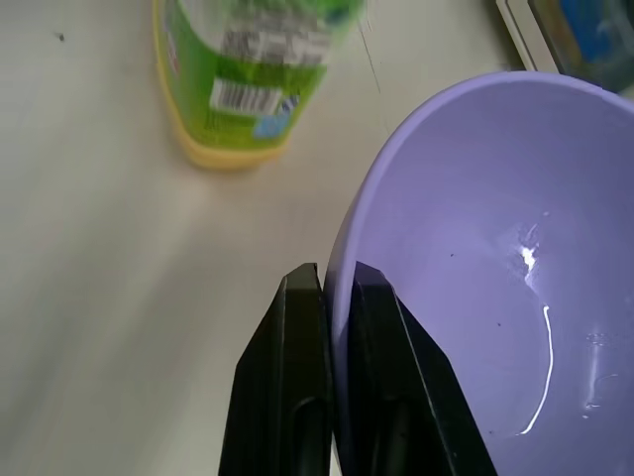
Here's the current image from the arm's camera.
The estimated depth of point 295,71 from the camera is 16 cm.
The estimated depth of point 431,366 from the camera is 6 cm.
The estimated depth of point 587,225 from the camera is 14 cm.
